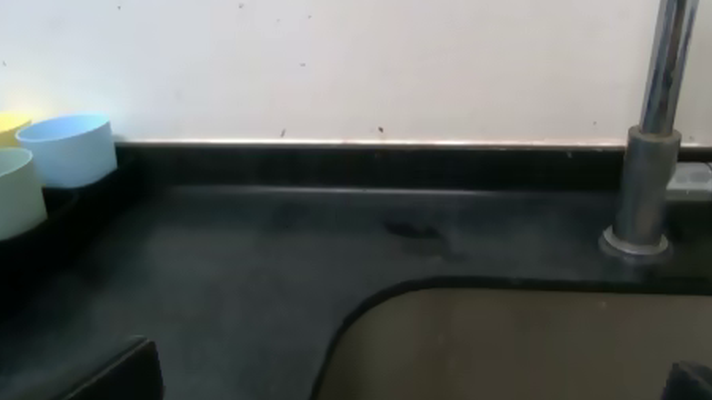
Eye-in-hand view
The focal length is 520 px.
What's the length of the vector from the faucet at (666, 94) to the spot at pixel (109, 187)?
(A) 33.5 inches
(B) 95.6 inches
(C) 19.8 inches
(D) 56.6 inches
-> C
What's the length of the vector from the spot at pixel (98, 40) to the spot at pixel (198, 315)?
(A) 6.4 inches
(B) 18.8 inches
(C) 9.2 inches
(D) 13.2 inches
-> D
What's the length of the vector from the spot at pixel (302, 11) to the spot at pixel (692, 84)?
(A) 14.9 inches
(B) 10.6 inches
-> A
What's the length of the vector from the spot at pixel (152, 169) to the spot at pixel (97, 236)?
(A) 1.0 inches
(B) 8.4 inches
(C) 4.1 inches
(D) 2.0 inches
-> C
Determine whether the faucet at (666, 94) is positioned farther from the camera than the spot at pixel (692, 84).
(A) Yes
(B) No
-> B
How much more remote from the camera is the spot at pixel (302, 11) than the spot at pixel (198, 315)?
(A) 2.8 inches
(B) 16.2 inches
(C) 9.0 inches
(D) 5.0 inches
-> D
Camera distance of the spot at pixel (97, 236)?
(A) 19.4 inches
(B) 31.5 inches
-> A
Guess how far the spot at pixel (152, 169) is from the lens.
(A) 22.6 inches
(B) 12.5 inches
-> A
